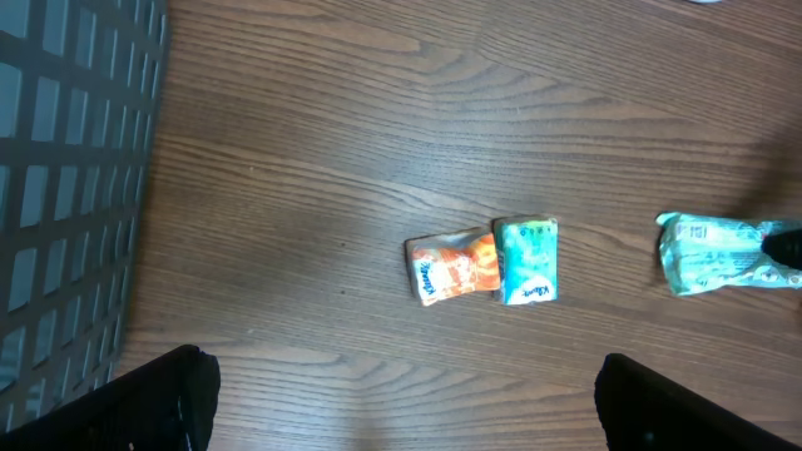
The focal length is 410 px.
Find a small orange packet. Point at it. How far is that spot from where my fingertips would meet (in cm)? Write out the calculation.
Where the fingertips would meet: at (399, 370), depth ~ 9.5 cm
Small orange packet: at (453, 258), depth ~ 34.1 cm
Forward = object depth - fingertip depth = 34.1 - 9.5 = 24.6 cm
Right of the fingertips ~ 4.3 cm
Down from the fingertips ~ -0.7 cm
Distance = sqrt(forward**2 + right**2 + down**2) = sqrt(24.6**2 + 4.3**2 + (-0.7)**2) = 25.0 cm
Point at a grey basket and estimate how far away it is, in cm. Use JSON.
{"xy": [82, 45], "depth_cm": 18.5}
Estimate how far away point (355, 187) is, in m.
0.352
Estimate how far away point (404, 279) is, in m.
0.368
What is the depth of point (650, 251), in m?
0.403
